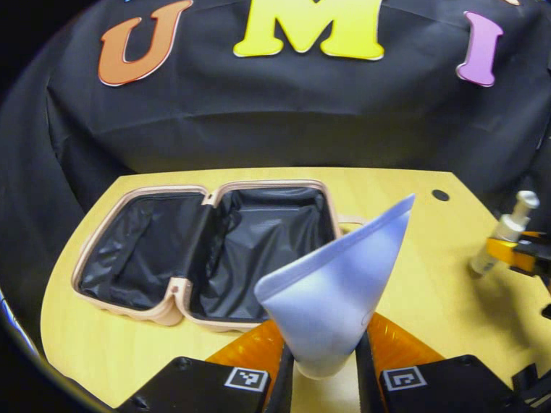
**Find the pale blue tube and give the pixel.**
(332, 286)

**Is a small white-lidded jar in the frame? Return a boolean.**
false

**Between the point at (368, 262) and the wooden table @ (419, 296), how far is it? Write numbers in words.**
thirty-two centimetres

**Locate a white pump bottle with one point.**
(505, 228)

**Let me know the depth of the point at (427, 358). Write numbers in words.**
six centimetres

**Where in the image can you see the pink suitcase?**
(166, 307)

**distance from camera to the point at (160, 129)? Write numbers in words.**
fifty centimetres

